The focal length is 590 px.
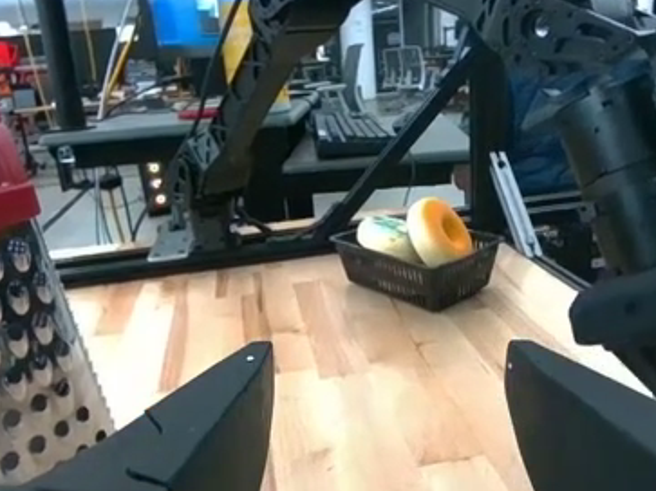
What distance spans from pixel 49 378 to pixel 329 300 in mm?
371

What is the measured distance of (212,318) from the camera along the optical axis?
596 millimetres

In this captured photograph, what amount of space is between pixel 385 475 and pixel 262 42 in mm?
378

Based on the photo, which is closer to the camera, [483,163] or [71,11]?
[483,163]

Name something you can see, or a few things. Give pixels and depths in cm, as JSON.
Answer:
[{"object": "black basket", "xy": [414, 273], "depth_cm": 55.8}]

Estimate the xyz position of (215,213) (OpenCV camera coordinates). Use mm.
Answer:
(-140, -39, 738)

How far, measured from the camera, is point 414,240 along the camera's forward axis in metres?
0.561

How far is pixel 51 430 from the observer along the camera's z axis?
0.856 feet

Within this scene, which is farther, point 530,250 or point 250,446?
point 530,250

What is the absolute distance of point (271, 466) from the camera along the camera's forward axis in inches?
14.48

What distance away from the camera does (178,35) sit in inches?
39.58

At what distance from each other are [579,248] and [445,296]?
1.111 feet

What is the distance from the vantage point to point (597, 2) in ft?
1.094

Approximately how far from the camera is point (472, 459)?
0.355 meters

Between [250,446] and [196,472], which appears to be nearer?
[196,472]

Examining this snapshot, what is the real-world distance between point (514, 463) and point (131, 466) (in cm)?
33.4

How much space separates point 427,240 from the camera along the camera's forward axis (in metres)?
0.555

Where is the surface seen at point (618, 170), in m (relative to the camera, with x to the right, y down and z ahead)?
(0.162, -0.042, 0.323)
